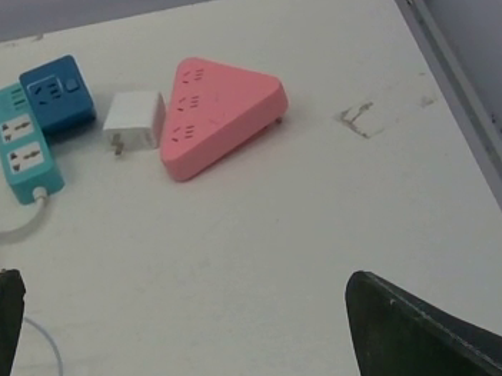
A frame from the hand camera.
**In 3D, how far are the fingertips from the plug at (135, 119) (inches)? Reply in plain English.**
Approximately 16.9 in.

